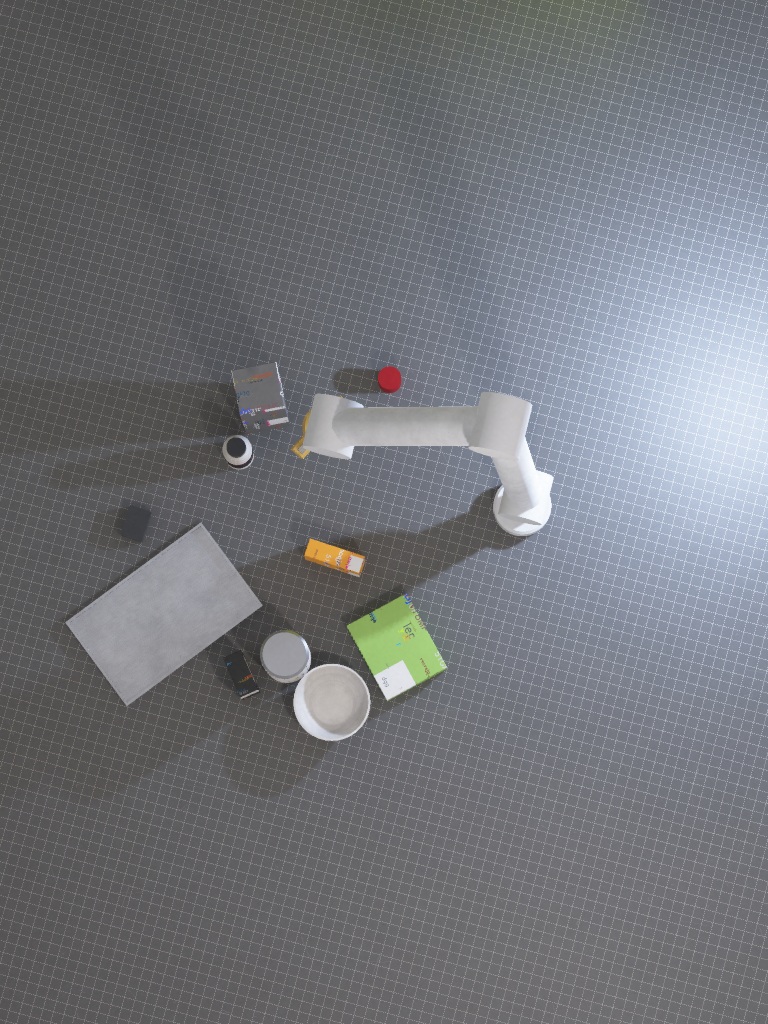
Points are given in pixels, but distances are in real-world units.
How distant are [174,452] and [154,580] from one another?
0.20 m

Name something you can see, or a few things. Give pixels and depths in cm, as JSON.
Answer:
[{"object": "can", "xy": [285, 656], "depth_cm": 461.2}, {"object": "box", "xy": [241, 675], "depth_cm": 463.7}]

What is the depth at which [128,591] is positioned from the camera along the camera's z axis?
473.3 cm

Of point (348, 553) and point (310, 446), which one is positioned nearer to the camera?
point (310, 446)

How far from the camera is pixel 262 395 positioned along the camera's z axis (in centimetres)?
455.8

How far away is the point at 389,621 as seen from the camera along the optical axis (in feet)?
15.41

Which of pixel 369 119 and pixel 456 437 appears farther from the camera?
pixel 369 119

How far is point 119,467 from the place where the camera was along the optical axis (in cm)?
475.8

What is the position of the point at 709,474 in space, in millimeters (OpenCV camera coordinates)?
(505, -58, 4751)

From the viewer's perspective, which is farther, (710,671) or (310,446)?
(710,671)

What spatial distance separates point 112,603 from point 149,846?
37.8 centimetres

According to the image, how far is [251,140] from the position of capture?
481.6 cm

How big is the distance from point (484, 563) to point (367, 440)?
69.4cm

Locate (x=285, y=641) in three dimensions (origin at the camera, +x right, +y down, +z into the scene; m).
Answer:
(-0.148, 0.195, 4.615)

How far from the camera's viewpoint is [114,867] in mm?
4687

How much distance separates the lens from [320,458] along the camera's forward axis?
475.7 centimetres

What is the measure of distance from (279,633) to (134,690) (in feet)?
0.86

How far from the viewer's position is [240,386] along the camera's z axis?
4.56 meters
